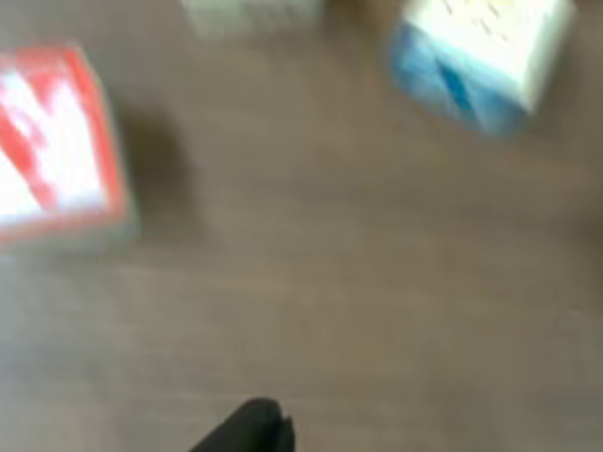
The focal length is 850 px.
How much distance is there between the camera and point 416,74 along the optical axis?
201mm

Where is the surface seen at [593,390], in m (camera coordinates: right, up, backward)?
(0.071, -0.040, -0.201)

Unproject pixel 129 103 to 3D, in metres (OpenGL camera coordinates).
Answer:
(-0.038, 0.028, -0.203)

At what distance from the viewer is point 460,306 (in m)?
0.20

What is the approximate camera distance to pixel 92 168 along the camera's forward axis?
172 mm

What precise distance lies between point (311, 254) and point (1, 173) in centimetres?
6.7

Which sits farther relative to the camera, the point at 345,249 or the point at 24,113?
the point at 345,249

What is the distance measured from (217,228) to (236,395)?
37mm

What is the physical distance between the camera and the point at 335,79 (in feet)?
0.68

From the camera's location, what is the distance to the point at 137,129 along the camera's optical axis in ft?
0.66

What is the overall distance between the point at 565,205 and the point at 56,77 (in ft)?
0.39

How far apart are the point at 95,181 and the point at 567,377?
0.380 feet

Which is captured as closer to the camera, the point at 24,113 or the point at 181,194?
the point at 24,113

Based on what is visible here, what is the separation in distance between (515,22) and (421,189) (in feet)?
0.15

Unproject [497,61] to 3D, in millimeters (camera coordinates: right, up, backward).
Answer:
(43, 36, -180)

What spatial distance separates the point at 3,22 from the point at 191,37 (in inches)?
1.60

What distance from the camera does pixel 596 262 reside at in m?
0.21

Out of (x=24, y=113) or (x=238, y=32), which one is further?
(x=238, y=32)

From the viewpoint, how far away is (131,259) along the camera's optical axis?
0.20 metres

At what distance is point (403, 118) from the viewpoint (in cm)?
20.7

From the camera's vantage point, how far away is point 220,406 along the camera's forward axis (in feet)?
0.64
